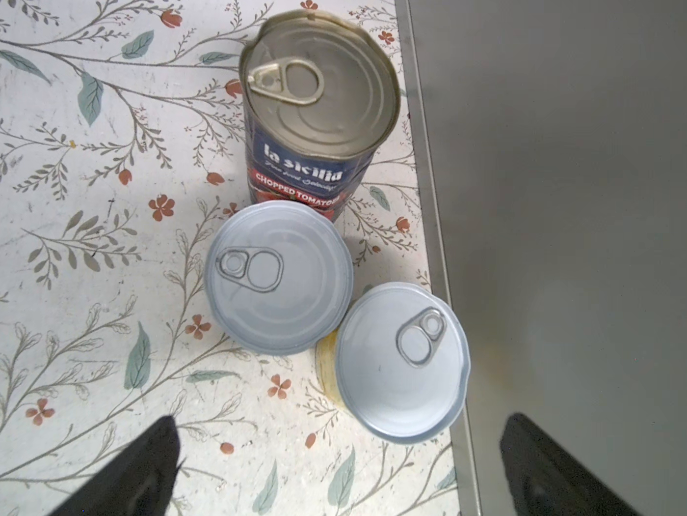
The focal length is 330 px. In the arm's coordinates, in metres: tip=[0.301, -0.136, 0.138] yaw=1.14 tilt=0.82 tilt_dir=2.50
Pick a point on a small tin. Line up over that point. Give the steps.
Small tin: pixel (279, 266)
Spot straight below the gripper: (294, 398)
Offset right in the picture ≈ -0.016 m
Offset up in the picture ≈ 0.063 m
Picture right, in the arm's axes = (cos(yaw), sin(yaw)) = (cos(1.14), sin(1.14)) = (0.418, 0.909)
Picture up, in the arm's axes = (-sin(yaw), cos(yaw)) = (-0.909, 0.418)
Move = offset right · picture right + offset up · picture up = -0.016 · (0.418, 0.909) + 0.063 · (-0.909, 0.418) = (-0.064, 0.012) m
New position = tip + move = (0.301, -0.136) + (-0.064, 0.012) = (0.237, -0.124) m
Distance to move = √((-0.064)² + 0.012²) = 0.065 m
Already lined up (within 0.02 m)? 0.065 ≥ 0.02, so no
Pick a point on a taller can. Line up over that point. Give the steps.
Taller can: pixel (318, 79)
Spot straight below the gripper: (294, 398)
Offset right in the picture ≈ -0.005 m (measured in the arm's xy plane; from this camera angle, the point appears right of the landing spot)
Offset up in the picture ≈ 0.132 m
Picture right, in the arm's axes = (cos(yaw), sin(yaw)) = (cos(1.14), sin(1.14)) = (0.418, 0.909)
Picture up, in the arm's axes = (-sin(yaw), cos(yaw)) = (-0.909, 0.418)
Move = offset right · picture right + offset up · picture up = -0.005 · (0.418, 0.909) + 0.132 · (-0.909, 0.418) = (-0.122, 0.051) m
New position = tip + move = (0.301, -0.136) + (-0.122, 0.051) = (0.179, -0.085) m
Distance to move = √((-0.122)² + 0.051²) = 0.132 m
Already lined up (within 0.02 m)? 0.132 ≥ 0.02, so no
